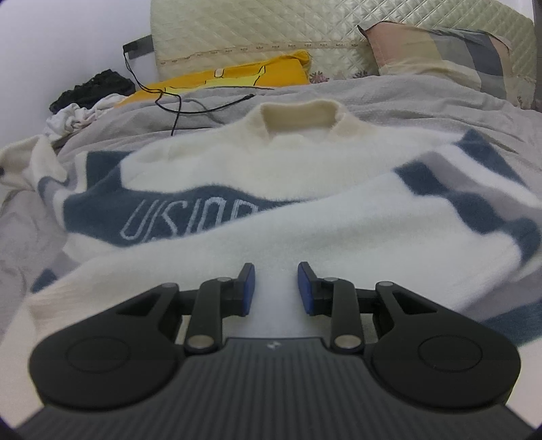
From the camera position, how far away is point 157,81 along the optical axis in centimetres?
95.4

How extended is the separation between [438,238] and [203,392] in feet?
0.596

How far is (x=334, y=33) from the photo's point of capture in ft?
2.402

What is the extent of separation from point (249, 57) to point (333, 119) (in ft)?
2.200

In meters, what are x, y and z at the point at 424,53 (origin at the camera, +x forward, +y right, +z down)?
(0.587, 0.483, -0.511)

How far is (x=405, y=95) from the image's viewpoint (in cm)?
46.9

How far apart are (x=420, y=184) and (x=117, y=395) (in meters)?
0.249

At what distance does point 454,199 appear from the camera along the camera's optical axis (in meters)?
0.178

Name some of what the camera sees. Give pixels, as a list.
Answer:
- sweater (271, 190)
- blue lettered band (163, 217)

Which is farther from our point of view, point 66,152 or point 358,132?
point 66,152

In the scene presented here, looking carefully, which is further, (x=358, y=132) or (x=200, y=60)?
(x=200, y=60)

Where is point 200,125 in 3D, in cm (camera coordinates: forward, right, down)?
(49.1, -16.0, -18.0)

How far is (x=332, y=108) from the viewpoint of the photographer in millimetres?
357

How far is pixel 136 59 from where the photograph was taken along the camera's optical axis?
0.888 m

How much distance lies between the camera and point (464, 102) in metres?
0.453

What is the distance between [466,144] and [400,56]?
56.9cm

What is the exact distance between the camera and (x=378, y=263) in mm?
138
